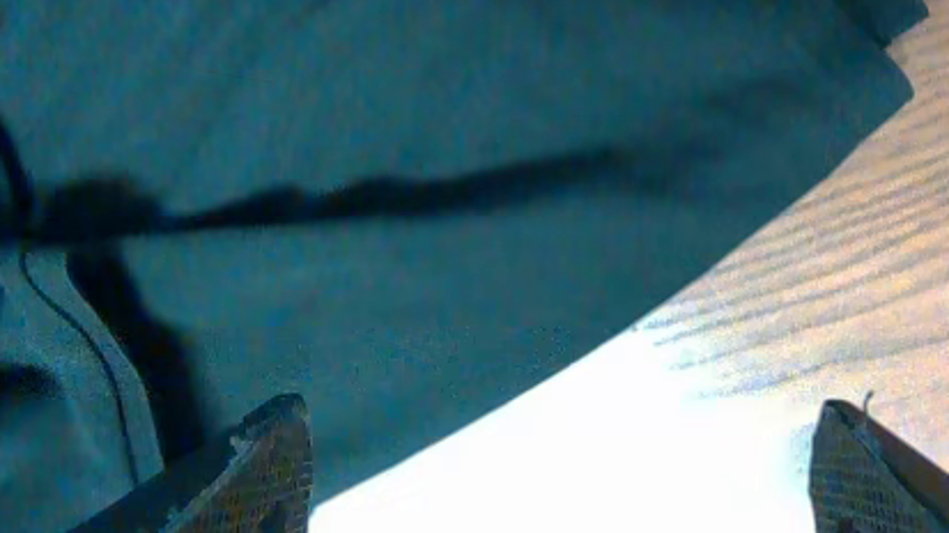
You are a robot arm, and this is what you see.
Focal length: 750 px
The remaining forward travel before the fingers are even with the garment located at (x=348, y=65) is 15.2 cm.
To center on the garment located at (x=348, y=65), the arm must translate left.
